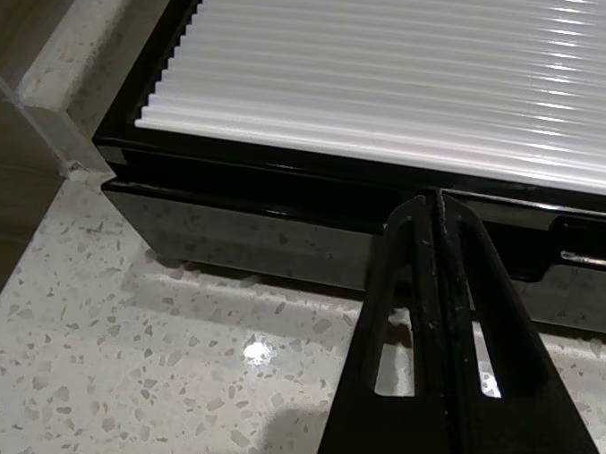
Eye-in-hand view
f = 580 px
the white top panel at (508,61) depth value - 165 mm.
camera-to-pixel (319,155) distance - 156 mm.
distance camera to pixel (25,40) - 219 mm.
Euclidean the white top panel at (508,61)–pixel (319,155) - 64 mm.
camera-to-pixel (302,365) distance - 196 mm.
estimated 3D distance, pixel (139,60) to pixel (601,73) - 136 mm.
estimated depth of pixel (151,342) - 209 mm.
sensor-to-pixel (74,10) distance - 238 mm.
